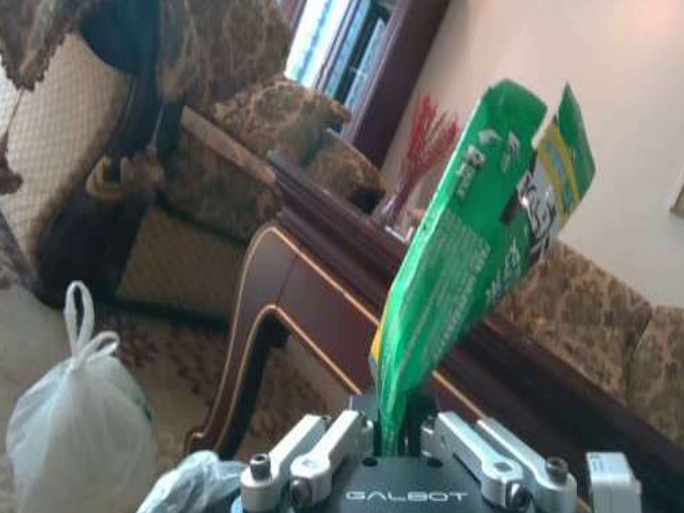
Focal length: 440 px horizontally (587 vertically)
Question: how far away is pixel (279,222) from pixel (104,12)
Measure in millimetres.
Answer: About 484 mm.

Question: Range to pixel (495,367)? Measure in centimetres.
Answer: Roughly 62.9 cm.

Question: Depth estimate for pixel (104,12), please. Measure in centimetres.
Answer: It's 93.1 cm away.

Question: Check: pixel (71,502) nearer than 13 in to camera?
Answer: No.

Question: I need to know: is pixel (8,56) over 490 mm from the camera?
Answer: Yes.

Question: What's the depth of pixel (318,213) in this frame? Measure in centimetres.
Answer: It's 82.1 cm away.

